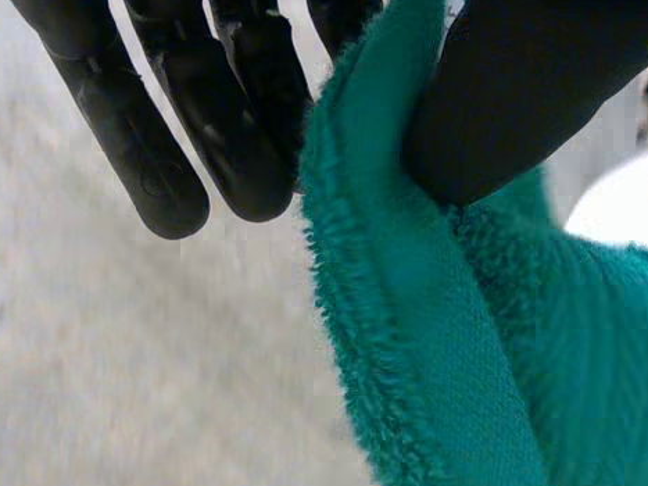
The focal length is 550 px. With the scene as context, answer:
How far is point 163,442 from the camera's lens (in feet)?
1.967

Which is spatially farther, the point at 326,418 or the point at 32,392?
the point at 326,418

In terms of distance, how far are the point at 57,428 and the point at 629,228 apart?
0.720m

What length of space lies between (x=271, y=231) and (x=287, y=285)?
76 mm

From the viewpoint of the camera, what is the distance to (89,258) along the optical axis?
63.5 centimetres

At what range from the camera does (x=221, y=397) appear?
2.089 ft

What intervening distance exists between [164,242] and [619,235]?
23.10 inches

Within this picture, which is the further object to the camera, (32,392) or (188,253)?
(188,253)

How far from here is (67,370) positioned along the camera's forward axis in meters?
0.589

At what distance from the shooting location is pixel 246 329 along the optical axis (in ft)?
2.210

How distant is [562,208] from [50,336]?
0.798m

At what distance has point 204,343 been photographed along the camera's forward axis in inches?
25.60

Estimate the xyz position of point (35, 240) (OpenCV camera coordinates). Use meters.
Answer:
(-0.333, -0.002, 0.620)

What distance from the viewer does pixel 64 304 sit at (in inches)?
24.00

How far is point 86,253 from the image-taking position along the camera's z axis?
2.086ft

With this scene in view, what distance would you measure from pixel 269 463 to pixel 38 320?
0.305 meters

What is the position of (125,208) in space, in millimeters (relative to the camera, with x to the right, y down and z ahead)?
(-246, -42, 669)

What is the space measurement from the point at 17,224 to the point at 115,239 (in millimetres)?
110

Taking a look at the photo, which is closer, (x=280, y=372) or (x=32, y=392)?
(x=32, y=392)

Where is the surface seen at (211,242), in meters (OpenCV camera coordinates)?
(-0.144, -0.001, 0.694)

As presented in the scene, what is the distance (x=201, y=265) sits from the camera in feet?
2.231
